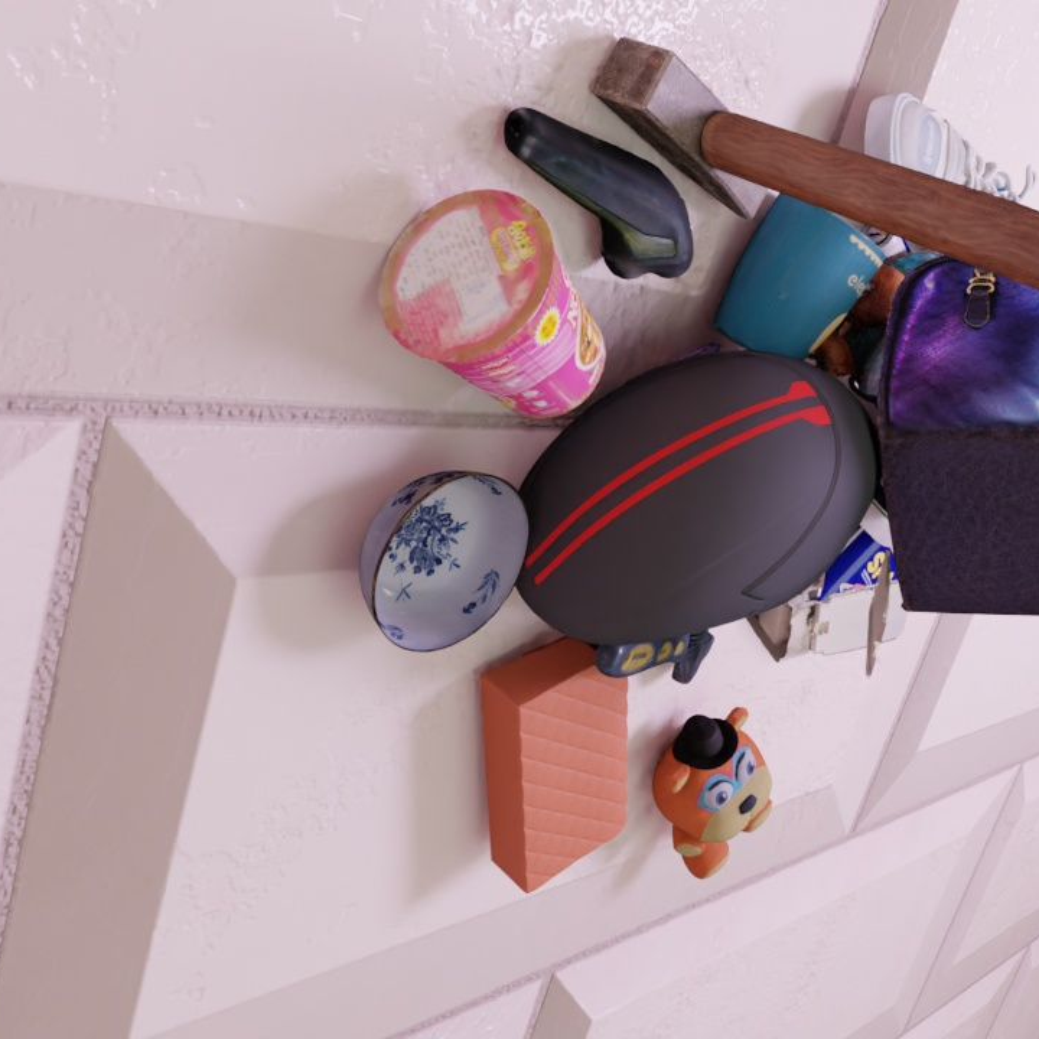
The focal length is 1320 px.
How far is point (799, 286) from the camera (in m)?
0.872
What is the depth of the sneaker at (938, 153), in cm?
98.4
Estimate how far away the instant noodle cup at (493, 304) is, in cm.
71.2
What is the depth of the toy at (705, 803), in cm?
112.7
